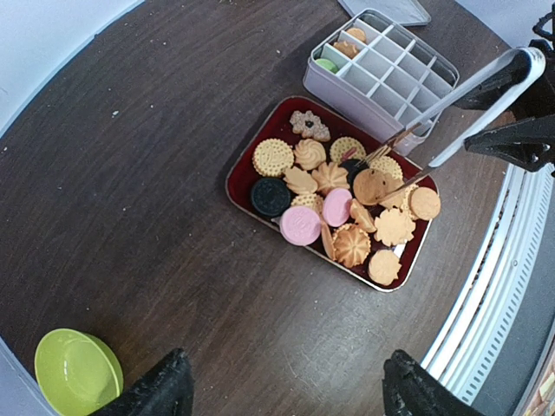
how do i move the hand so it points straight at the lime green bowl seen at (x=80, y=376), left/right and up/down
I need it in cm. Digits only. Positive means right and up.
-24.5, -18.9
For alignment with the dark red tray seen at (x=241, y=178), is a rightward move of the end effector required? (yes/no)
No
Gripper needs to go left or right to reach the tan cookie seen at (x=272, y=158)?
left
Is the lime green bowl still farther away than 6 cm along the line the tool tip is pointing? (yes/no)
Yes
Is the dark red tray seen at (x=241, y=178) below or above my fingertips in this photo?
Above
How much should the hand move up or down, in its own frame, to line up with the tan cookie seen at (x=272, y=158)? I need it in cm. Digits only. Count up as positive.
1.1
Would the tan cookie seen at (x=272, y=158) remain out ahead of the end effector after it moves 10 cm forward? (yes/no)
Yes
